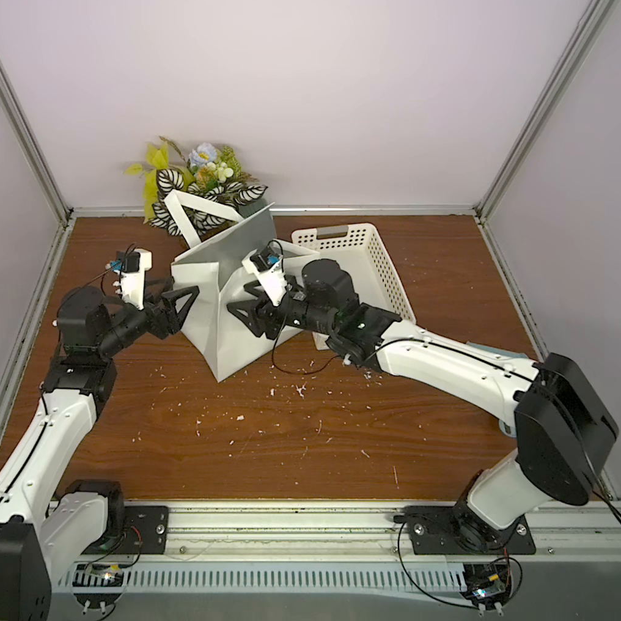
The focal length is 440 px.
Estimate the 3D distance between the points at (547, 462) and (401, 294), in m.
0.540
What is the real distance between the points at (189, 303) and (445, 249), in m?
0.746
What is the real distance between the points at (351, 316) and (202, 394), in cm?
40.6
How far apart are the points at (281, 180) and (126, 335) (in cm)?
79.5
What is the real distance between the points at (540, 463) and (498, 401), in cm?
6.8
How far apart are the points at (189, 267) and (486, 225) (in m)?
0.917
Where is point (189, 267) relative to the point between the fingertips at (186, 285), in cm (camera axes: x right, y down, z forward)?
0.2, -3.1, 2.4
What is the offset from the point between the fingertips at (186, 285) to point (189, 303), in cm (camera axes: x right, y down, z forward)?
1.1, 2.6, -4.0
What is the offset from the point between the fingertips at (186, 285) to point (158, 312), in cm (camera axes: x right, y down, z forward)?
-3.2, 3.5, -9.0
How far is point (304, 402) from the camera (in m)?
0.892
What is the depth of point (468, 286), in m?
1.073
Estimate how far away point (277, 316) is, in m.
0.715
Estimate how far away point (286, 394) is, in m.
0.902
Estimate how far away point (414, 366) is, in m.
0.555
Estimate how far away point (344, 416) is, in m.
0.876
